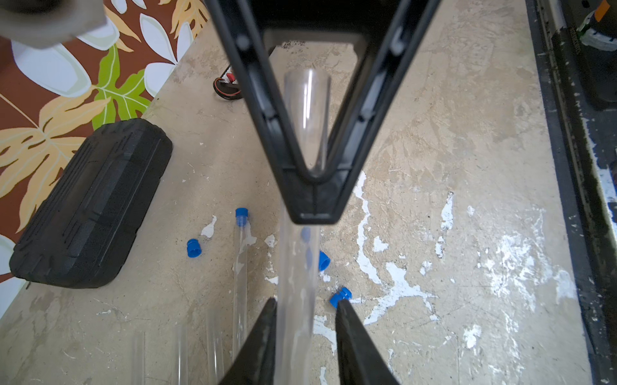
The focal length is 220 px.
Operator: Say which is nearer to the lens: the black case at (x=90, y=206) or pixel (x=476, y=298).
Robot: Pixel (x=476, y=298).
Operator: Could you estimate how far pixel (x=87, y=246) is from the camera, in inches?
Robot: Around 10.8 inches.
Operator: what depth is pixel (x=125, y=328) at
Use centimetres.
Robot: Around 27.3 centimetres.
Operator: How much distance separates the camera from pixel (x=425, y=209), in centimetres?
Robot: Around 23.3 centimetres.
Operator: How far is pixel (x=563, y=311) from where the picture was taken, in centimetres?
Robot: Around 17.1 centimetres.
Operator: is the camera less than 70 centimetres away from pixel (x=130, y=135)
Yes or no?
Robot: Yes.
